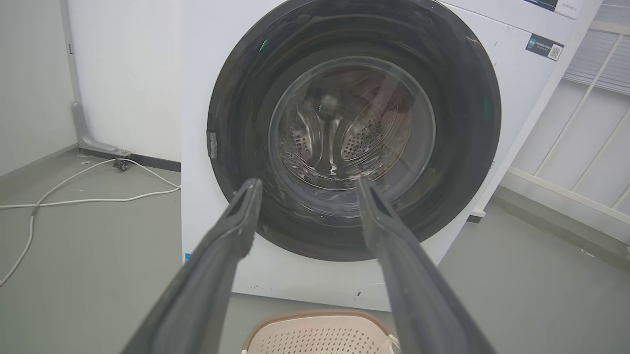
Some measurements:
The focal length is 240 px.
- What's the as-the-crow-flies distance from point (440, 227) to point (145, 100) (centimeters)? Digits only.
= 111.3
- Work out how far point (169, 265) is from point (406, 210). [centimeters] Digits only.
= 65.9
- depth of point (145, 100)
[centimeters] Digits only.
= 95.6
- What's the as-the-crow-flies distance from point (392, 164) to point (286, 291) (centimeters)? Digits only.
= 41.4
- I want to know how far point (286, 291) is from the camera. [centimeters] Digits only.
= 61.7
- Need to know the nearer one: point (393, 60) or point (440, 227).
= point (393, 60)
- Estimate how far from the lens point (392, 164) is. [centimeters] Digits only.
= 51.0
